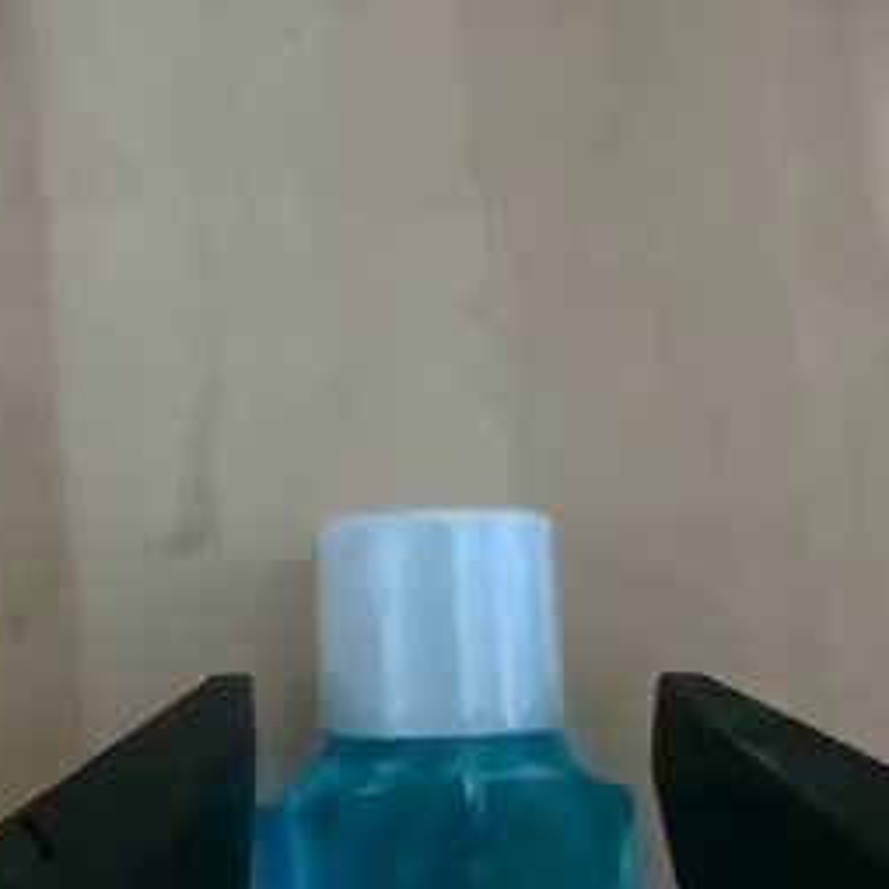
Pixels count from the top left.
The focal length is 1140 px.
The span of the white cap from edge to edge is 2.1 cm.
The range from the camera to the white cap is 9.5 cm.
